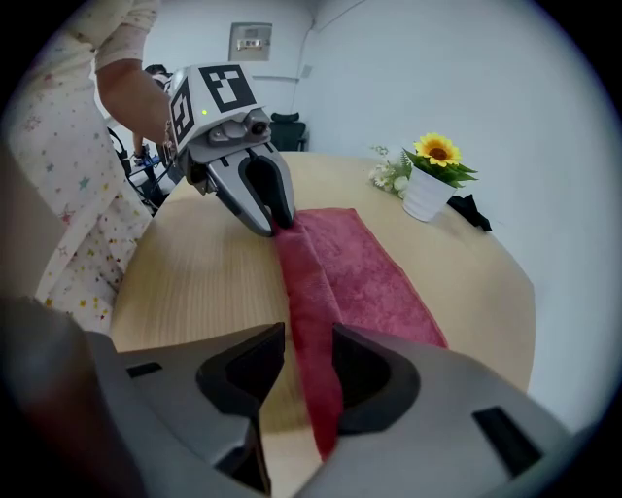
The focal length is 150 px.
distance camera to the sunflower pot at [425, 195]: 243 millimetres.
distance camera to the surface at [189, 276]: 133 millimetres.
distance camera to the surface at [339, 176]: 398 millimetres.
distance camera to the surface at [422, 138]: 209 millimetres.
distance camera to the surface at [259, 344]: 68 millimetres.
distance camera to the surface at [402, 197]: 343 millimetres.
